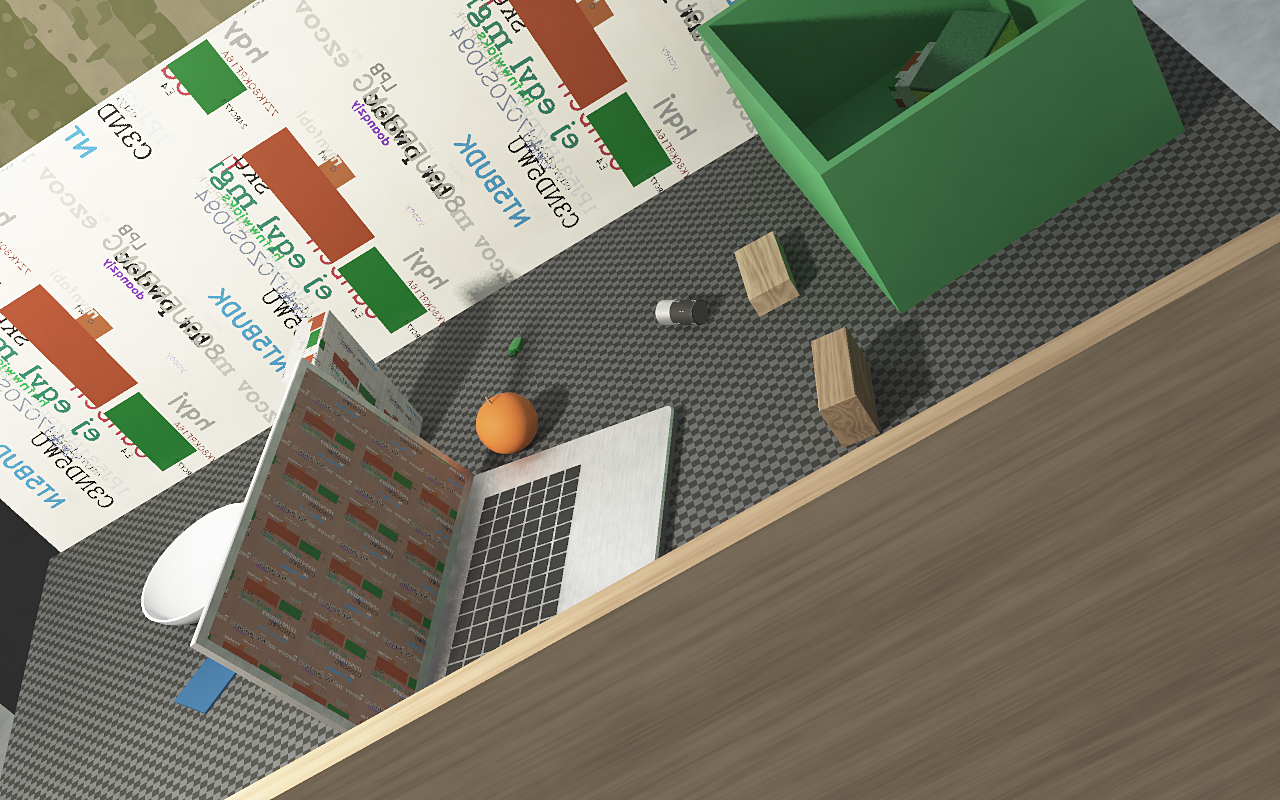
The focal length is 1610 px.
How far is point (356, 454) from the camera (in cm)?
152.4
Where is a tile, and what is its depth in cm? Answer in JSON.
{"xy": [205, 686], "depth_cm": 163.0}
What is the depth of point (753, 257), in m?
1.623
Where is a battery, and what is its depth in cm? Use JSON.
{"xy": [682, 312], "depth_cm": 162.1}
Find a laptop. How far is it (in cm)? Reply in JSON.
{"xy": [416, 549], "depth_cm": 151.4}
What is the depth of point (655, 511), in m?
1.437
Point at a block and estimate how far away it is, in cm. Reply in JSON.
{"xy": [844, 387], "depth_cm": 136.0}
